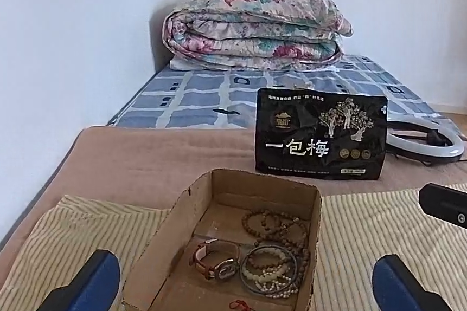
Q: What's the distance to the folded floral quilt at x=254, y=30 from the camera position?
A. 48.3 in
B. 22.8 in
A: A. 48.3 in
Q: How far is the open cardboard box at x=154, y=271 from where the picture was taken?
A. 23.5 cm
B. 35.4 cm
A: B. 35.4 cm
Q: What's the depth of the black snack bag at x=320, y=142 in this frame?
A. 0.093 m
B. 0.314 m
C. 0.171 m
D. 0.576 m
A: D. 0.576 m
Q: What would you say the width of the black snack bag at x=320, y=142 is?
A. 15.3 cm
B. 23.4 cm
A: A. 15.3 cm
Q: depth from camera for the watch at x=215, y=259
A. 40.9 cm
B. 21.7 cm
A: A. 40.9 cm
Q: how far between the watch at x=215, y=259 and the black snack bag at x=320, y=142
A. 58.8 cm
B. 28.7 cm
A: B. 28.7 cm
